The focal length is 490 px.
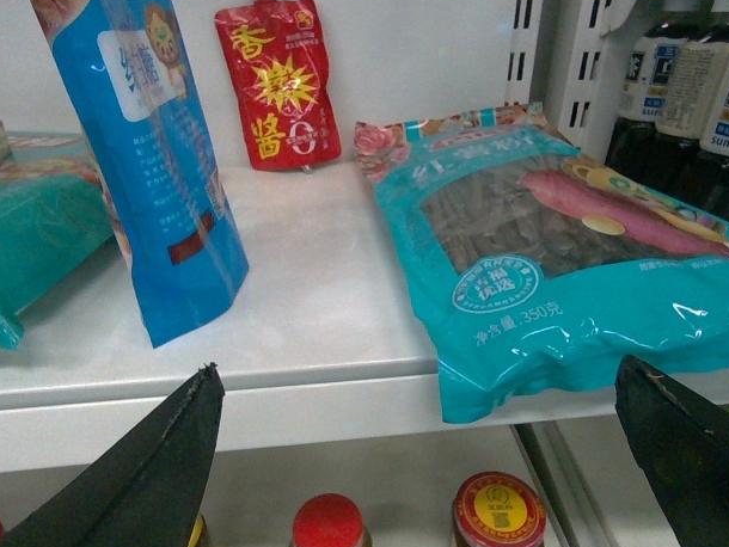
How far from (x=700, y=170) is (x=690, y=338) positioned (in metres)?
0.269

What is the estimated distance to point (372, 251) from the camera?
0.327 meters

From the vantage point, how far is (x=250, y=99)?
46.4 cm

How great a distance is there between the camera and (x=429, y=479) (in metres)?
0.518

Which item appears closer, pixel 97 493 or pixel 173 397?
pixel 97 493

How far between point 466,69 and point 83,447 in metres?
0.458

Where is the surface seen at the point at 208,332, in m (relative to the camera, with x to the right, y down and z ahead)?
(-0.082, 0.031, 0.253)

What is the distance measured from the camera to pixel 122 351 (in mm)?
241

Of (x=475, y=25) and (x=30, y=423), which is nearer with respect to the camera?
(x=30, y=423)

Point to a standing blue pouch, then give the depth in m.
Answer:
[147, 163], 0.209 m

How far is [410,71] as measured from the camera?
0.483m

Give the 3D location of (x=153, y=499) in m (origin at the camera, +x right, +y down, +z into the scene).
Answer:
(-0.032, 0.034, 0.072)

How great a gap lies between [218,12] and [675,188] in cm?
44.6

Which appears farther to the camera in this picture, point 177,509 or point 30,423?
point 30,423

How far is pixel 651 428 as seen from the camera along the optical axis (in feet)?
0.285

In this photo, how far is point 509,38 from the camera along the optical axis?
0.481 m

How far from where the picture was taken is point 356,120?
1.632ft

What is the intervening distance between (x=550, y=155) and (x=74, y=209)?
1.030ft
